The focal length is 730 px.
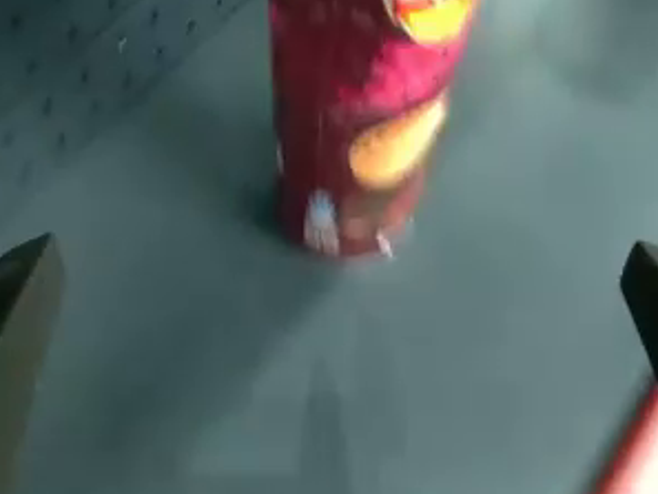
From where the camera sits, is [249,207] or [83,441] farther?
[249,207]

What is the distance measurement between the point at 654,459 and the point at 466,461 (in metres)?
0.078

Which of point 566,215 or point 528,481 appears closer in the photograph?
point 528,481

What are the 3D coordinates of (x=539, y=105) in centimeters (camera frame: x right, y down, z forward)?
(11.3, -7.5, 40.2)

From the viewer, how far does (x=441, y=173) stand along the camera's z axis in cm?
37.4

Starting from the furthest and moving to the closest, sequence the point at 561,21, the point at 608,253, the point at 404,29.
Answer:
the point at 561,21
the point at 608,253
the point at 404,29

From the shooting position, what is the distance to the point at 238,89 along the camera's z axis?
0.398 m

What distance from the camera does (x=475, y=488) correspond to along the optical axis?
28.8 centimetres

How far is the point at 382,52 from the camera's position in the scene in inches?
9.09

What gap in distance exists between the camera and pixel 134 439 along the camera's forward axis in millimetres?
295

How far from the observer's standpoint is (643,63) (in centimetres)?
42.1

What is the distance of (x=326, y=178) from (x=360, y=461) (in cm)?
11.6

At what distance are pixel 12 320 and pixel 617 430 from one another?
0.270 metres

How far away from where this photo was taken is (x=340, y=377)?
0.313 m

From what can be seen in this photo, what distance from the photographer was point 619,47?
0.428 meters

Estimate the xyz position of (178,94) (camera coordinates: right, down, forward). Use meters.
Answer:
(-0.081, -0.081, 0.392)

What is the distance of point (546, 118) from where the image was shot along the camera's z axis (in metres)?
0.397

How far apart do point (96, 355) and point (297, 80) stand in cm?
15.3

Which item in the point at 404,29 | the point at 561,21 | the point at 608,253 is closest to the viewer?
the point at 404,29

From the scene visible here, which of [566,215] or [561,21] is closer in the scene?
[566,215]

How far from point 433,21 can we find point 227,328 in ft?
0.539

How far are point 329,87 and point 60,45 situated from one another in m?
0.146

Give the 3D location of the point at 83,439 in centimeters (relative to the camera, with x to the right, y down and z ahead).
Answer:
(-10.3, 8.1, 29.5)
